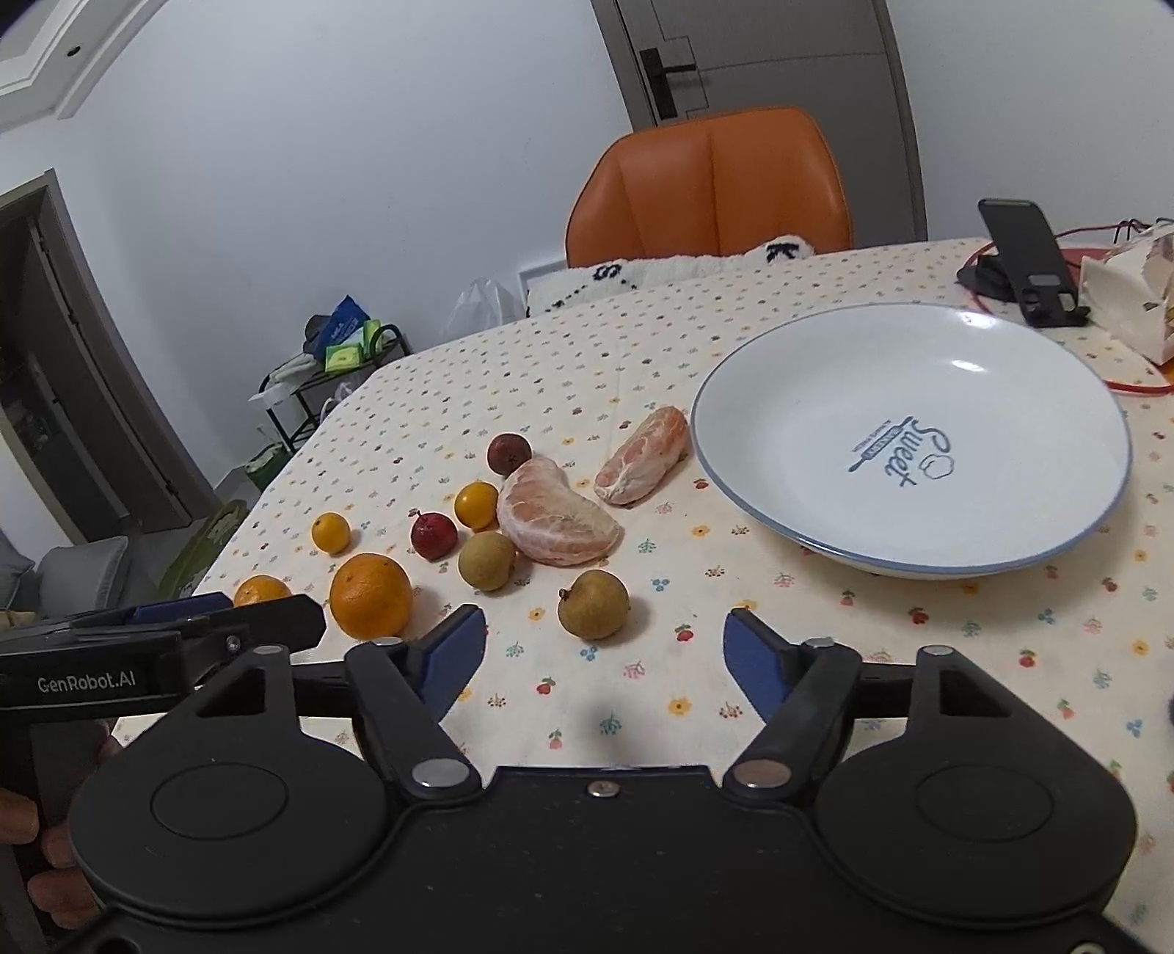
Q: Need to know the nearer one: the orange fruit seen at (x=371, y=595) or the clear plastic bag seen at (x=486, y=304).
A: The orange fruit
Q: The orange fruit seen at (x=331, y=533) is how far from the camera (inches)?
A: 12.3 inches
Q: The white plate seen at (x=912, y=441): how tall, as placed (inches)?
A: 1.4 inches
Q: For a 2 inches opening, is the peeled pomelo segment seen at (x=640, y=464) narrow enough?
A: Yes
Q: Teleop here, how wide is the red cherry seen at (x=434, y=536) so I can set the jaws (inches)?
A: 1.0 inches
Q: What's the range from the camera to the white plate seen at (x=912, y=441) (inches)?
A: 9.4 inches
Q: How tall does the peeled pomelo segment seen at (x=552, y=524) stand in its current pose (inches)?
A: 0.8 inches
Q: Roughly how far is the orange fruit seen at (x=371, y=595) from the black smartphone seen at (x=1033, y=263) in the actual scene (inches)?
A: 19.3 inches
